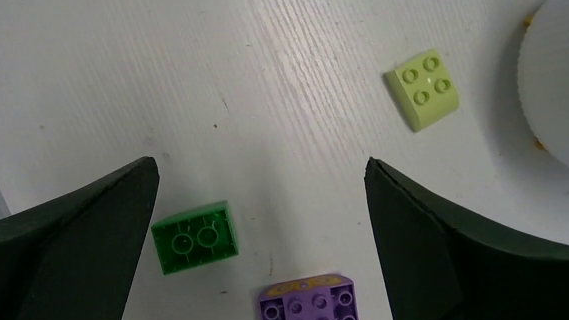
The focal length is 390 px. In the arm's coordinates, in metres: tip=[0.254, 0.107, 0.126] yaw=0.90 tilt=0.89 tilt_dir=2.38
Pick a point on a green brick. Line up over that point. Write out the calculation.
Green brick: at (193, 238)
Going straight down, the gripper lands at: (248, 148)
Offset right in the image ≈ -0.035 m
Offset up in the image ≈ -0.056 m
Image right, in the arm's axes = (cos(yaw), sin(yaw)) = (cos(0.90), sin(0.90)) = (0.622, 0.783)
Image up, in the arm's axes = (-sin(yaw), cos(yaw)) = (-0.783, 0.622)
Move = offset right * image right + offset up * image up = -0.035 * (0.622, 0.783) + (-0.056) * (-0.783, 0.622) = (0.022, -0.062) m
Goal = tip + move = (0.254, 0.107) + (0.022, -0.062) = (0.276, 0.045) m
Distance to move = sqrt(0.022^2 + (-0.062)^2) = 0.066 m
Lined up already (within 0.02 m)? 0.066 >= 0.02, so no
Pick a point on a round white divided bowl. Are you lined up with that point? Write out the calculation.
Round white divided bowl: at (558, 55)
Going straight down, the gripper lands at: (248, 148)
Offset right in the image ≈ 0.175 m
Offset up in the image ≈ 0.057 m
Image right, in the arm's axes = (cos(yaw), sin(yaw)) = (cos(0.90), sin(0.90)) = (0.622, 0.783)
Image up, in the arm's axes = (-sin(yaw), cos(yaw)) = (-0.783, 0.622)
Move = offset right * image right + offset up * image up = 0.175 * (0.622, 0.783) + 0.057 * (-0.783, 0.622) = (0.064, 0.172) m
Goal = tip + move = (0.254, 0.107) + (0.064, 0.172) = (0.318, 0.279) m
Distance to move = sqrt(0.064^2 + 0.172^2) = 0.184 m
Lined up (within 0.02 m)? 0.184 >= 0.02, so no
